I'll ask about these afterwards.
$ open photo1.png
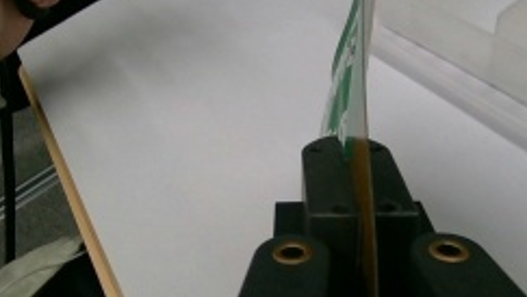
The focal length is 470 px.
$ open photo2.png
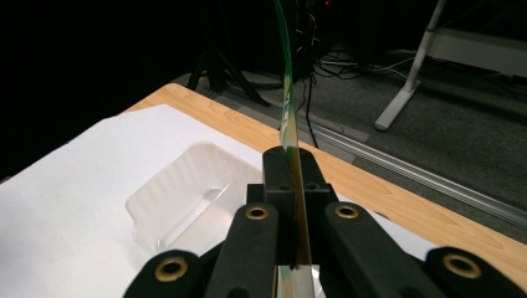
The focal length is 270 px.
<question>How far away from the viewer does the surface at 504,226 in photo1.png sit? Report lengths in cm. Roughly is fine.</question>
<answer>27 cm</answer>
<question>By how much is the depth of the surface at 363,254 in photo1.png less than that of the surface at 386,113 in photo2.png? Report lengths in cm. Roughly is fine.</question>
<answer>134 cm</answer>
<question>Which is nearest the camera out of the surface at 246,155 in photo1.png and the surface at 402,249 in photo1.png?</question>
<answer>the surface at 402,249 in photo1.png</answer>
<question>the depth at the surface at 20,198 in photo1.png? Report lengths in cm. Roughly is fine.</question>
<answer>144 cm</answer>
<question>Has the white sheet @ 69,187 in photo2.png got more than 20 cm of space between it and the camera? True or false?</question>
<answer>true</answer>
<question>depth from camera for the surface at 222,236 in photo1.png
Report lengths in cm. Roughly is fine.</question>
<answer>32 cm</answer>
